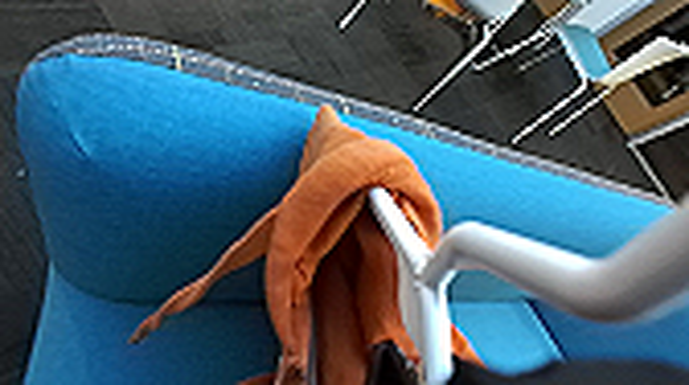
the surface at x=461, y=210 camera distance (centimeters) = 41.4
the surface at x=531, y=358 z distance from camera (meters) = 0.897
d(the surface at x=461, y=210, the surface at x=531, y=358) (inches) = 27.4
